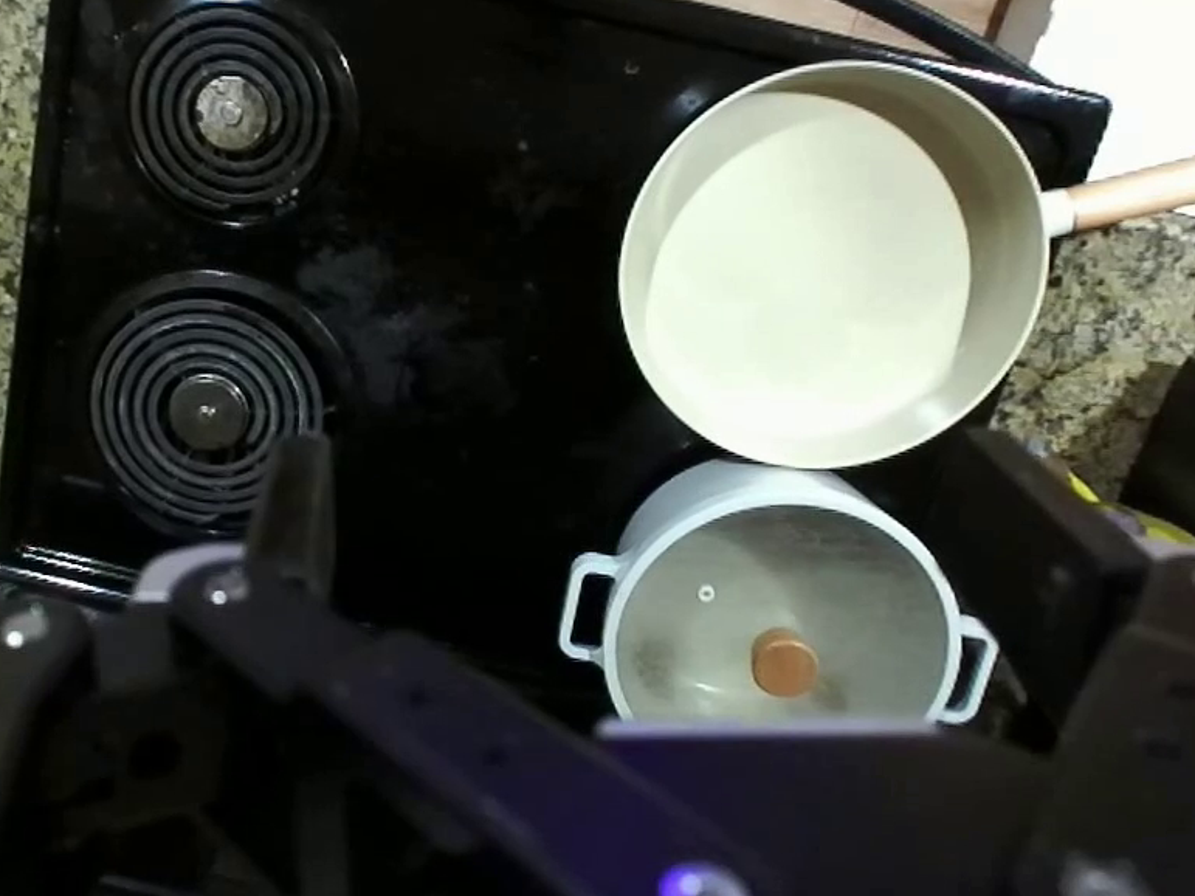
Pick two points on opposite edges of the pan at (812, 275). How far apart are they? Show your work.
Real size ≈ 19.6 cm
Edges: (821, 64), (1025, 341)
Apparent size = √((1025 − 821)² + (341 − 64)²) = 344 px
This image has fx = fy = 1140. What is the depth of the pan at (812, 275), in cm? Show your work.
Distance = focal length × real size ÷ apparent size = 1140 × 19.6 ÷ 344 = 65.0 cm
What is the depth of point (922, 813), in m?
0.09
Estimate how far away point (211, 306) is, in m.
0.73
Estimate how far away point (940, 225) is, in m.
0.68
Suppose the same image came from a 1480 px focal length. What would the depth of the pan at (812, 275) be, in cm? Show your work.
Distance = focal length × real size ÷ apparent size = 1480 × 19.6 ÷ 344 = 84.3 cm
